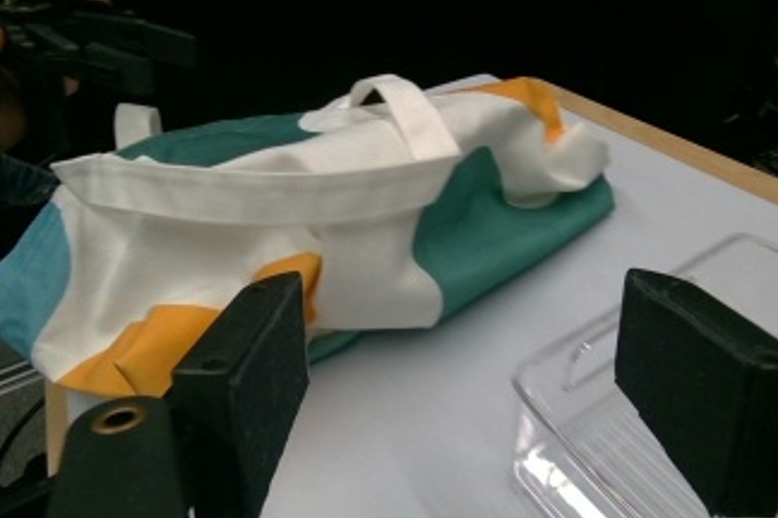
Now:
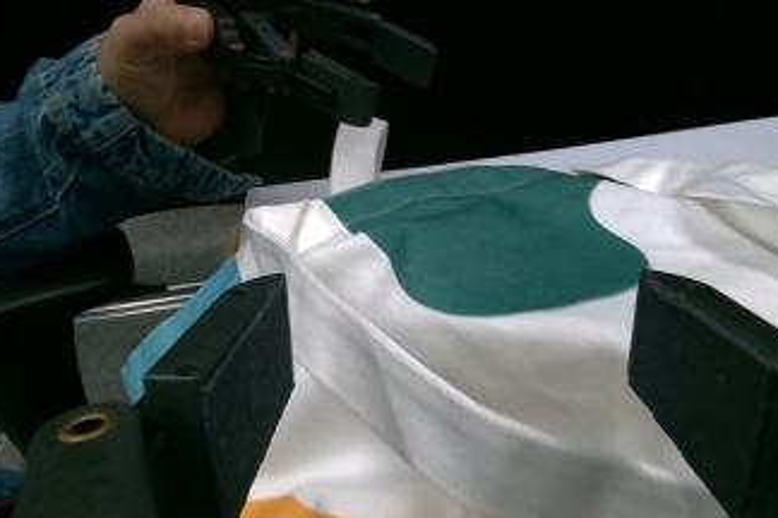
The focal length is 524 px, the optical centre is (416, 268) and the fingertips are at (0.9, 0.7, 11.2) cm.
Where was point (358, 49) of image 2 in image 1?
[133, 48]
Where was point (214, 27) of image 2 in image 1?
[4, 34]
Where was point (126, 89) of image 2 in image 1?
out of view
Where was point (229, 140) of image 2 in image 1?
[34, 145]
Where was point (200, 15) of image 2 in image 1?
out of view
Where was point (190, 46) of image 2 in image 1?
out of view
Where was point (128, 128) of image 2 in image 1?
out of view
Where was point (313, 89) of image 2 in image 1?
[100, 70]
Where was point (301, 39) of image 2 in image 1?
[81, 40]
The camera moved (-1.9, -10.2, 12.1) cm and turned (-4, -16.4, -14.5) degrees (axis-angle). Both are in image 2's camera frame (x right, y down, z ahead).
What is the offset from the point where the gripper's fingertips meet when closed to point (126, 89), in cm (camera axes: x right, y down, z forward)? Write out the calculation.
In image 1: out of view, so can't triangulate
Depth by eye ~ 28.8 cm
Right of the camera ~ -16.1 cm
Down from the camera ~ -9.9 cm
Offset = (right, down, depth) - fingertips = (-16.1, -9.9, 28.8) - (0.9, 0.7, 11.2) = (-17.0, -10.6, 17.6) cm
Is that point where the fingertips would close? no
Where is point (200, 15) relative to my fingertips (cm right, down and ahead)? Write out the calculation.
In image 1: out of view, so can't triangulate
Depth by eye ~ 25.1 cm
Right of the camera ~ -10.5 cm
Down from the camera ~ -12.2 cm
Offset = (right, down, depth) - fingertips = (-10.5, -12.2, 25.1) - (0.9, 0.7, 11.2) = (-11.4, -12.9, 13.9) cm
Is that point where the fingertips would close? no
